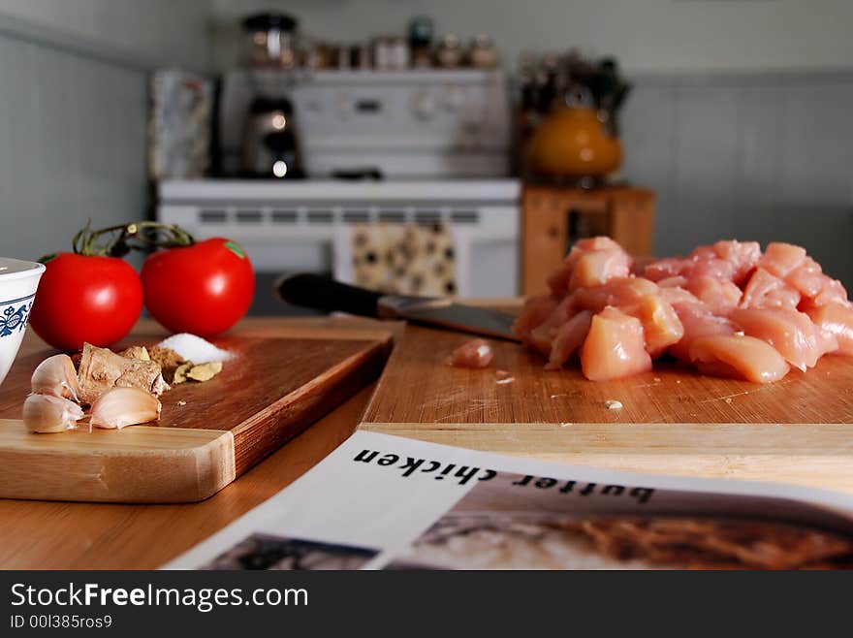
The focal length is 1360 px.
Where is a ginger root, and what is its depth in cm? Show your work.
Location: (115, 373)
Edge pixels: (78, 370), (165, 381)
Size in the image = sqrt((165 - 78)**2 + (381 - 370)**2) = 88 px
Actual size ~ 4.6 cm
Distance from the camera = focal length * actual size / size in the image = 1360 * 4.6 / 88 = 71.1 cm
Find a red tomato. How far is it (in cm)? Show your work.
Location: (85, 301)
Edge pixels: (30, 316), (142, 286)
Size in the image = sqrt((142 - 30)**2 + (316 - 286)**2) = 116 px
Actual size ~ 7.2 cm
Distance from the camera = focal length * actual size / size in the image = 1360 * 7.2 / 116 = 84.4 cm
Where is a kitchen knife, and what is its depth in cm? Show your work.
Location: (392, 305)
Edge pixels: (275, 286), (510, 327)
Size in the image = sqrt((510 - 275)**2 + (327 - 286)**2) = 239 px
Actual size ~ 17.0 cm
Distance from the camera = focal length * actual size / size in the image = 1360 * 17.0 / 239 = 96.7 cm
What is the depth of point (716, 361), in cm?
79.5
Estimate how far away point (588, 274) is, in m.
0.845
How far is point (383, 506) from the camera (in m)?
0.613
